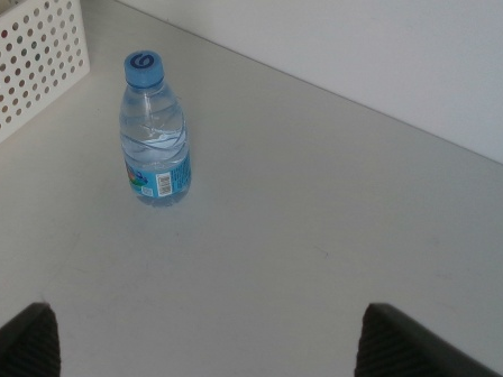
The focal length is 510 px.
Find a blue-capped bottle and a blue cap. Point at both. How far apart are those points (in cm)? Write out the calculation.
Blue-capped bottle: pixel (153, 125), depth ≈ 43.9 cm
Blue cap: pixel (143, 62), depth ≈ 41.5 cm
Gap across the image ≈ 4.8 cm
Depth gap = 43.9 - 41.5 = 2.4 cm
Straight-line distance = √(gap across the image² + depth gap²) = √(4.8² + 2.4²) = 5.4 cm
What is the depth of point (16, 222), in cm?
53.4
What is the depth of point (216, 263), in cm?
49.2
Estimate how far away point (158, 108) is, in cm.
43.3
